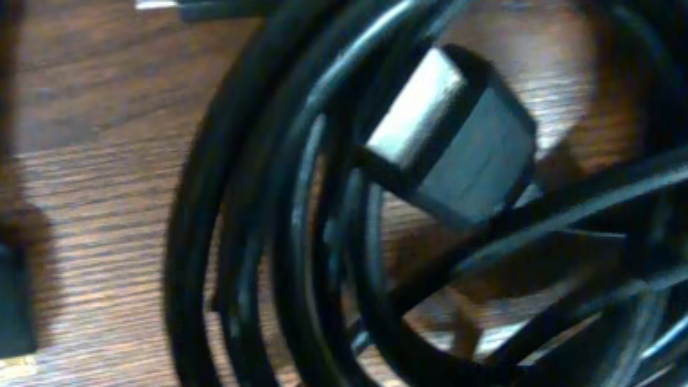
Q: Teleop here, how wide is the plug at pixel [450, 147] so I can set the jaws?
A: 2.0 cm.
